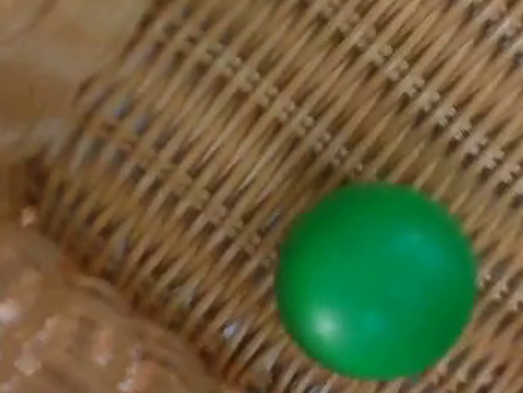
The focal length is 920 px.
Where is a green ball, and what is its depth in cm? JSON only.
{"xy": [378, 265], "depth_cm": 20.3}
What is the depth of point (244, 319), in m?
0.231
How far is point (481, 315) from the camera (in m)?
0.236
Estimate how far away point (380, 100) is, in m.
0.223
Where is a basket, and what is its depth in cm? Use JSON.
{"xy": [194, 29], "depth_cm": 21.7}
